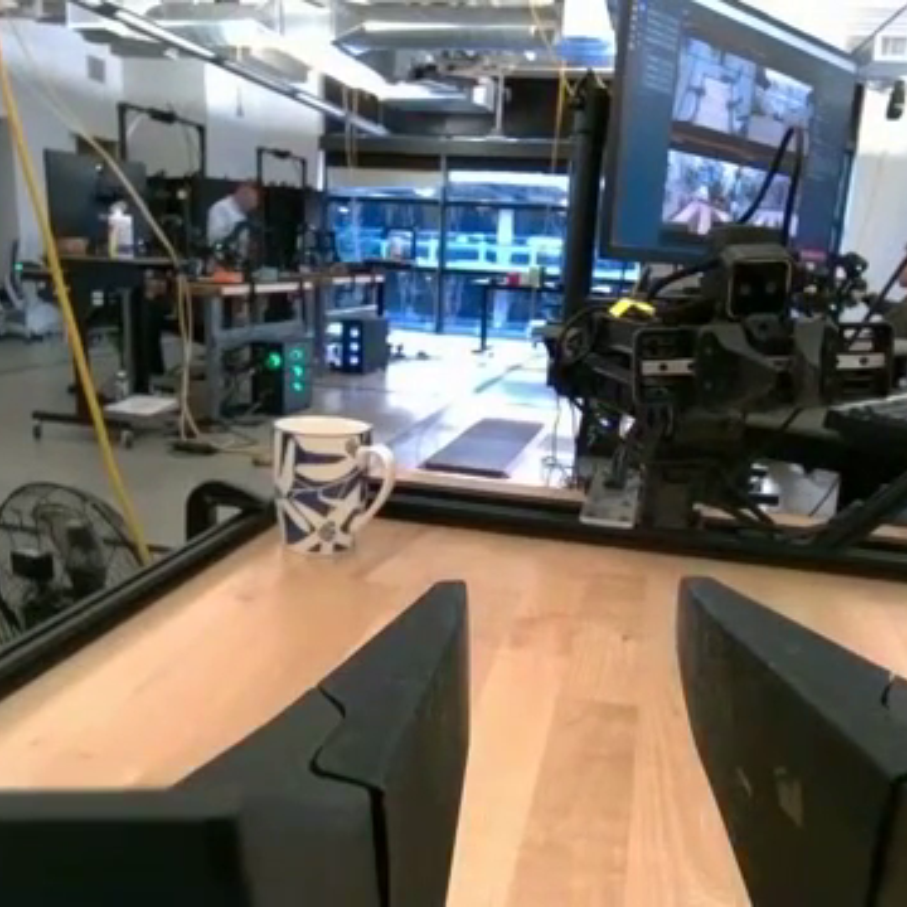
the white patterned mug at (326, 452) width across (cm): 10
